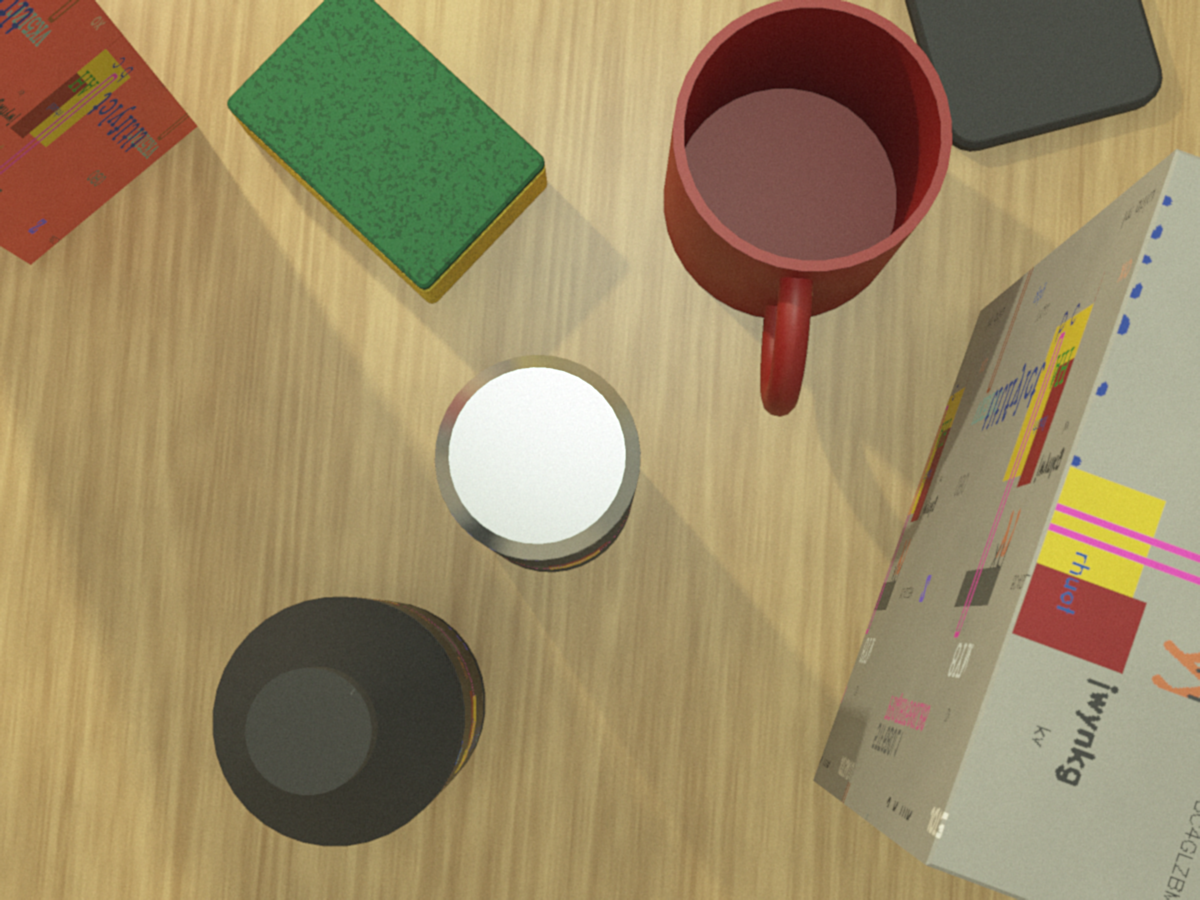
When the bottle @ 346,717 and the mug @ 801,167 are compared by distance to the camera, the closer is the bottle.
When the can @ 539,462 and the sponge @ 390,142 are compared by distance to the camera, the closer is the can.
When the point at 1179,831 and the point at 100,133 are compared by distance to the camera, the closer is the point at 1179,831.
